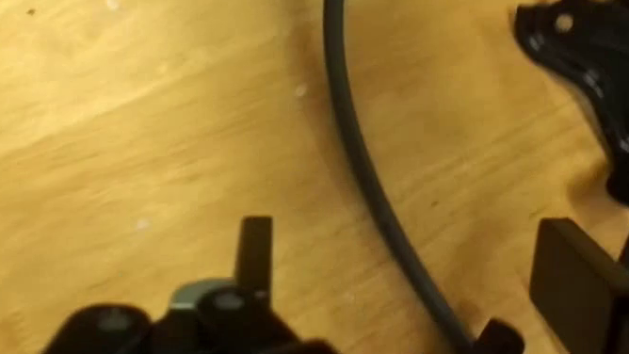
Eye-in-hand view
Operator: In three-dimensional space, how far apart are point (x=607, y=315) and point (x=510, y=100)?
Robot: Around 18.5 cm.
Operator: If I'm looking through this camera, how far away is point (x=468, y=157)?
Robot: Approximately 30.1 cm.
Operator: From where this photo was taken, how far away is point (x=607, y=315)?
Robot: About 13.4 cm.
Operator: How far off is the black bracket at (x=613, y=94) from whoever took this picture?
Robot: It's roughly 30.3 cm from the lens.
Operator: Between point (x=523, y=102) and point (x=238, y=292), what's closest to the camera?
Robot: It looks like point (x=238, y=292) is nearer.
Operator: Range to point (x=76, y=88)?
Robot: 27.3 cm.
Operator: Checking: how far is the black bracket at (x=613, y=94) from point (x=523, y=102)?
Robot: 3.8 cm or so.
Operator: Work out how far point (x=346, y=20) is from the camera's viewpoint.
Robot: The depth is 29.5 cm.
